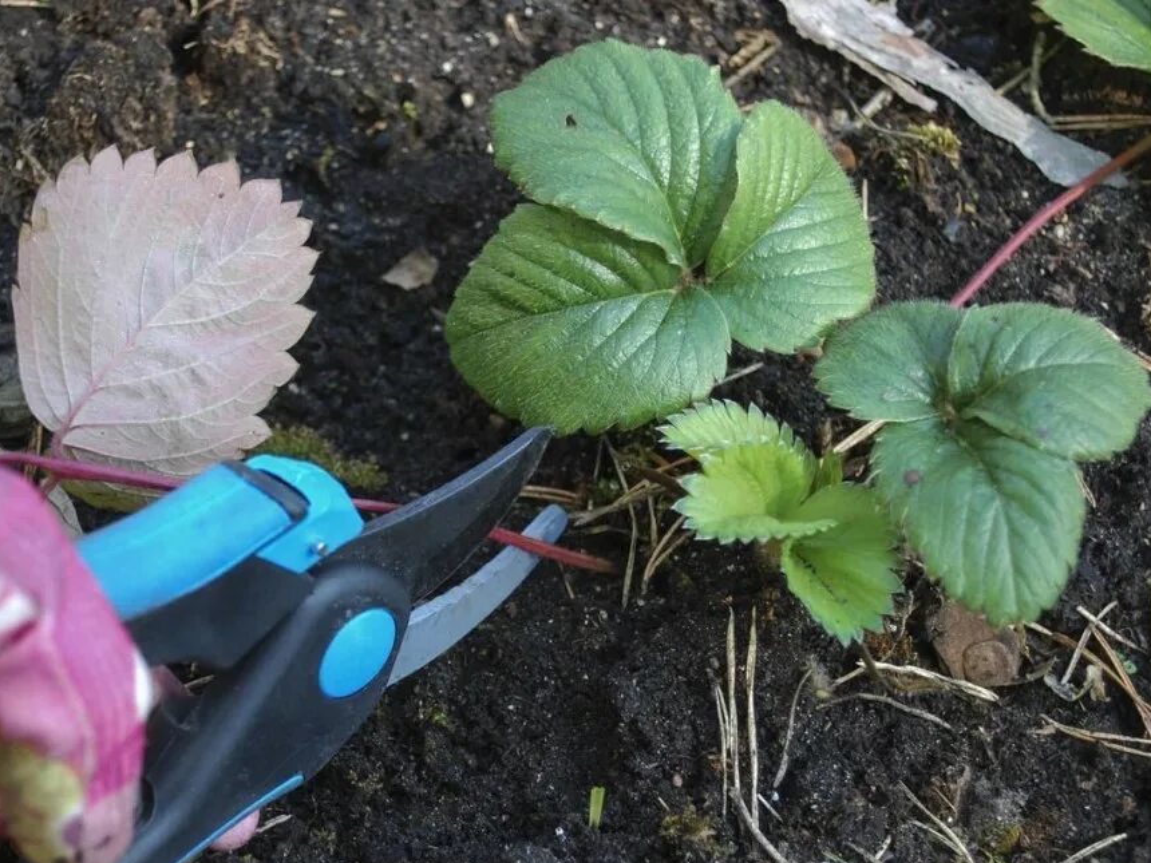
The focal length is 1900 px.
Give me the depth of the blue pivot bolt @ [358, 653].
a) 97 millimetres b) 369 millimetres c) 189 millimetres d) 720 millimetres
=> b)
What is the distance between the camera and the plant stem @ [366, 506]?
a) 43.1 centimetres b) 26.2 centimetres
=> a)
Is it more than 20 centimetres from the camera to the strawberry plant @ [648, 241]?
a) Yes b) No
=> a)
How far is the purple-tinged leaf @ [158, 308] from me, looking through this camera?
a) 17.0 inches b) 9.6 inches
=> a)
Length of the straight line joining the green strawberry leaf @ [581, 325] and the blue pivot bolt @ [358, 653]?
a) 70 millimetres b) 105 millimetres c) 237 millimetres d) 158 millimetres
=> b)
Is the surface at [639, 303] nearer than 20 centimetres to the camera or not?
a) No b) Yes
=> a)
